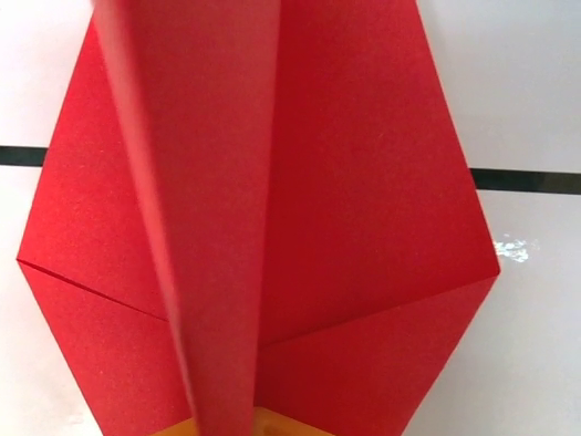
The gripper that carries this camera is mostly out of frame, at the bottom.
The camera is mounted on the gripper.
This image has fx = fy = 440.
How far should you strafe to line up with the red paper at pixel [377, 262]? For the red paper at pixel [377, 262]: 2.7 cm right.
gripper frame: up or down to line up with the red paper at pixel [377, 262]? In gripper coordinates, the vertical direction toward the red paper at pixel [377, 262] is up.
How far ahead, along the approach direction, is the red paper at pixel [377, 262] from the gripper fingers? 0.8 cm or so.
